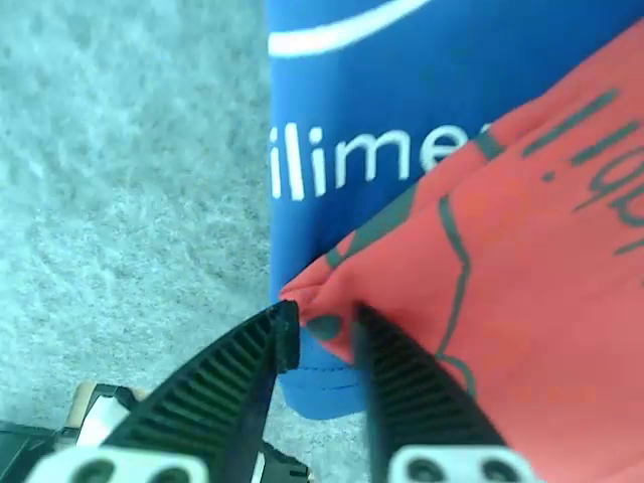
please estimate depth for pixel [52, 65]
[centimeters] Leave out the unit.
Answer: 14.4
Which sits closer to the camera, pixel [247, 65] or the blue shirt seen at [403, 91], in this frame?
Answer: blue shirt seen at [403, 91]
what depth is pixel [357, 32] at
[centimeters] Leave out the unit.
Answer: 10.2
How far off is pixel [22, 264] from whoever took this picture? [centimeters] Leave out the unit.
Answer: 19.8
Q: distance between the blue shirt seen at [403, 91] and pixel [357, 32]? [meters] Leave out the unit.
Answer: 0.018
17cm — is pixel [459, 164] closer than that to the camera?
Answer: Yes
